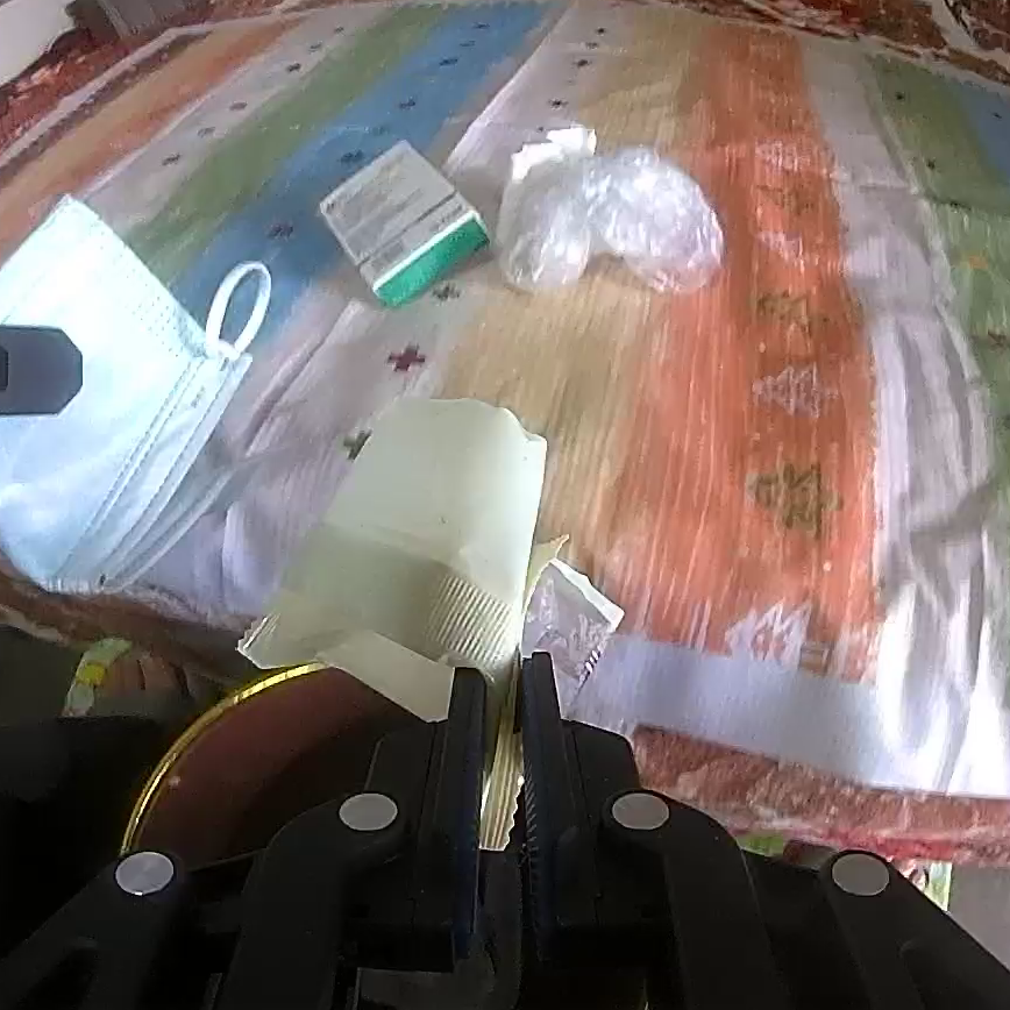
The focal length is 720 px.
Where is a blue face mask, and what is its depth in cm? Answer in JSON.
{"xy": [86, 493], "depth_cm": 14.0}
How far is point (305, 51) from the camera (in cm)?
72.2
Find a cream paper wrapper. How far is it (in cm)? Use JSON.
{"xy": [410, 577], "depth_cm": 12.4}
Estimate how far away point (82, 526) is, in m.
0.139
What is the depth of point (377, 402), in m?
0.338
